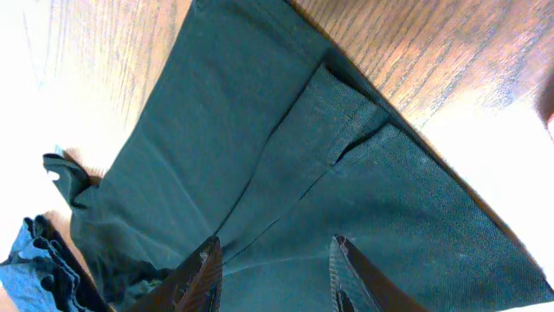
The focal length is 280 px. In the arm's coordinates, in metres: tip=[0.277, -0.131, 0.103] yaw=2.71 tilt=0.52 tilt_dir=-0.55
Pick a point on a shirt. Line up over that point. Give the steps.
Shirt: at (286, 130)
Going straight down, the gripper lands at: (361, 153)
Offset right in the picture: about -0.057 m
Offset up in the picture: about 0.008 m
Picture right, in the arm's axes = (cos(yaw), sin(yaw)) = (cos(2.71), sin(2.71)) = (-0.908, 0.418)
Picture up, in the arm's axes = (-sin(yaw), cos(yaw)) = (-0.418, -0.908)
Move = offset right * picture right + offset up * picture up = -0.057 * (-0.908, 0.418) + 0.008 * (-0.418, -0.908) = (0.048, -0.031) m
Target = tip + move = (0.277, -0.131) + (0.048, -0.031) = (0.325, -0.162) m
Length of the move = sqrt(0.048^2 + (-0.031)^2) = 0.057 m
Already lined up (within 0.02 m)? 0.057 >= 0.02, so no
